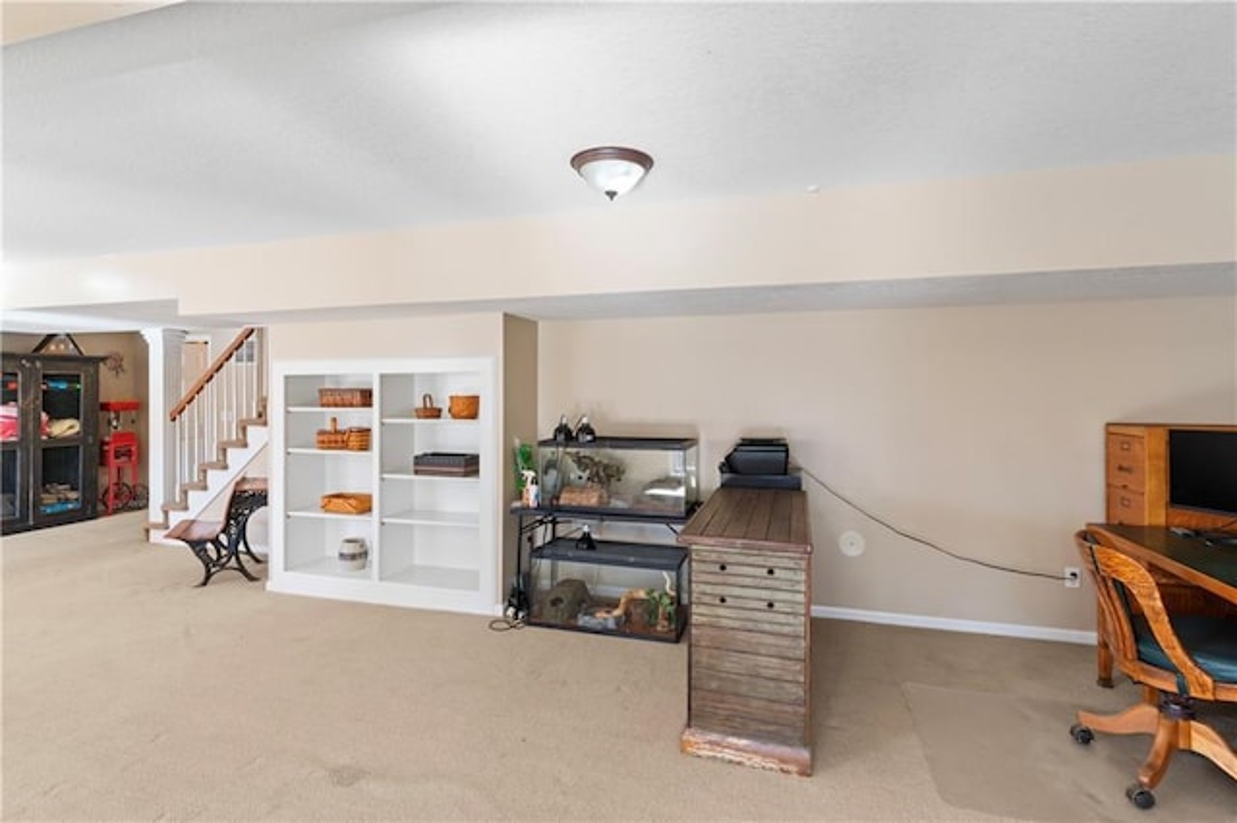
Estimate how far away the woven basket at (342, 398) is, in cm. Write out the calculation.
Endpoints: (318, 397), (372, 397)
Real span ≈ 38.2 cm
Span in pixels = 372 - 318 = 54 px
Focal length ≈ 620 px
Distance = focal length * real span / span in pixels = 620 * 38.2 / 54 = 438.6 cm
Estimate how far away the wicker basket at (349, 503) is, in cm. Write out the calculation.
Endpoints: (319, 502), (372, 504)
Real span ≈ 37.6 cm
Span in pixels = sqrt((372 - 319)^2 + (504 - 502)^2) = 53 px
Distance = focal length * real span / span in pixels = 620 * 37.6 / 53 = 439.8 cm
